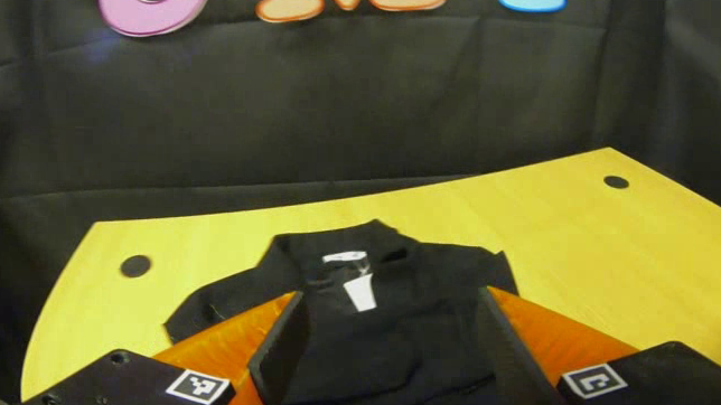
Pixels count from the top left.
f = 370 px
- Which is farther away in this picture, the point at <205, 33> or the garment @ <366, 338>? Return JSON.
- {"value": "point at <205, 33>"}
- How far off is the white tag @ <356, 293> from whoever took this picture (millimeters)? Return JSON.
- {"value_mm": 383}
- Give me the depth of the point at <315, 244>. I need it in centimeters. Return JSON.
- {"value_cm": 45.5}
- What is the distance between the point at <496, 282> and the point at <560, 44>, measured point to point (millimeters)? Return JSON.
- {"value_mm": 556}
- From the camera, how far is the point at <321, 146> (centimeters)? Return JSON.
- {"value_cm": 66.4}
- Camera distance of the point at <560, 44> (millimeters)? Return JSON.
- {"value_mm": 562}
